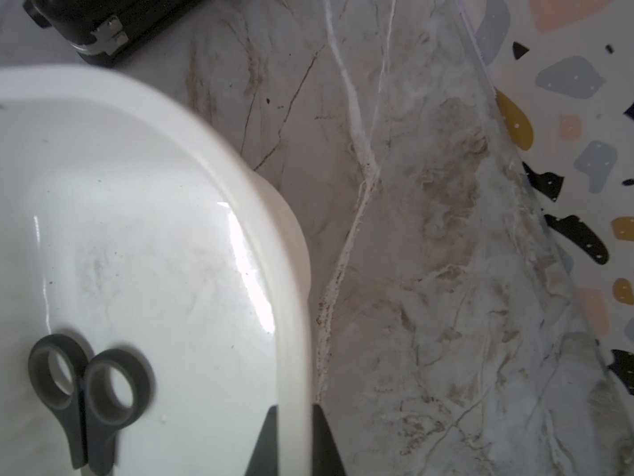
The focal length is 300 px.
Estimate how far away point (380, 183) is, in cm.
22.9
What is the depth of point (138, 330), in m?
0.136
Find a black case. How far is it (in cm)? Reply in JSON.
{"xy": [105, 18], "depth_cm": 14.6}
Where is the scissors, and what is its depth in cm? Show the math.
Location: (90, 414)
Endpoints: (65, 433), (150, 395)
Apparent size = √((150 − 65)² + (433 − 395)²) = 93 px
Actual size ≈ 4.3 cm
Depth = focal length × actual size ÷ apparent size = 300 × 4.3 ÷ 93 = 13.9 cm
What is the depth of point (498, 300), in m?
0.258
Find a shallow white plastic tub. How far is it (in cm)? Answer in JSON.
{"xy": [73, 211], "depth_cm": 12.4}
